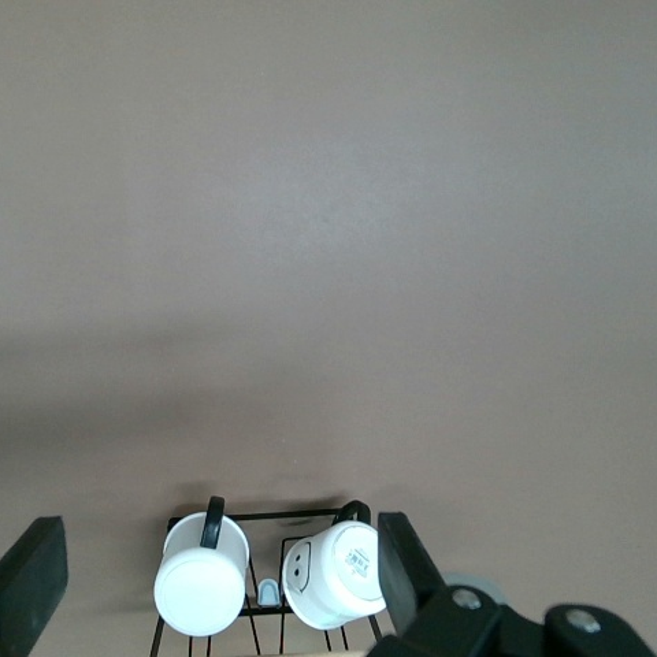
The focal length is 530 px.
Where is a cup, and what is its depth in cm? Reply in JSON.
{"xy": [201, 574], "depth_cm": 49.4}
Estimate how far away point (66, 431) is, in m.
0.629
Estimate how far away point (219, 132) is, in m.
0.581
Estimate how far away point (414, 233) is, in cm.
60.5
